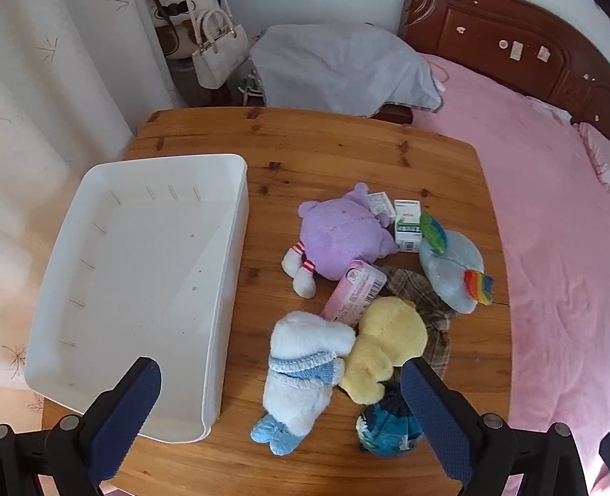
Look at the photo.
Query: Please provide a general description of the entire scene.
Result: A wooden table stands in a bedroom, holding an empty white bin on the left and a group of plush toys, small boxes and fabric items on the right. A bed with pink bedding and a dark wooden headboard is on the right, and a pale curtain hangs on the left. Two dark gripper fingers are visible at the bottom of the view.
Query: Quick one: the empty white bin near (x=145, y=283) nearer the lens than the wooden table near (x=324, y=160)?
Result: Yes.
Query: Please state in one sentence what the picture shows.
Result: The picture shows a gripper's view of a wooden table bearing an empty white bin and an assortment of plush toys and small boxes, beside a pink bed.
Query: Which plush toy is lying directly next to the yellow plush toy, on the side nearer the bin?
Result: The white plush toy with blue clothing and blue feet lies next to it.
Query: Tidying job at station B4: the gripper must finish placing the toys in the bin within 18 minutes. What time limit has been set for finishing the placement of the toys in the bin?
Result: The time limit is 18 minutes.
